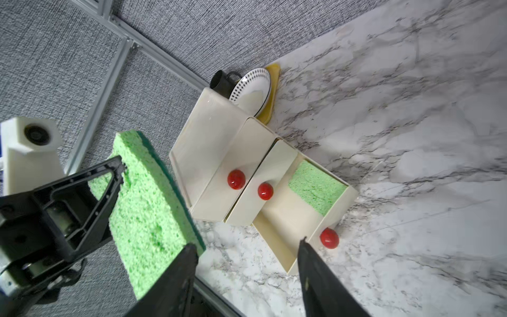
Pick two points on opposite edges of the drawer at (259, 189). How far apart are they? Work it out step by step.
Physical span ≈ 17.8 cm
Edges: (237, 225), (288, 145)
Span in the image = sqrt((288 - 237)^2 + (225 - 145)^2) = 95 px
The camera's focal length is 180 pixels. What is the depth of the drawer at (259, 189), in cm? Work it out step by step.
Distance = focal length * physical span / span in the image = 180 * 17.8 / 95 = 33.7 cm
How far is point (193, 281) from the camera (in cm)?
8.4
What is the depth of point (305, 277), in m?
0.080
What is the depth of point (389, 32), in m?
0.387
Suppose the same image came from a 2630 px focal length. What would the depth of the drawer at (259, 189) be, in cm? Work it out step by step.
Distance = focal length * physical span / span in the image = 2630 * 17.8 / 95 = 492.8 cm
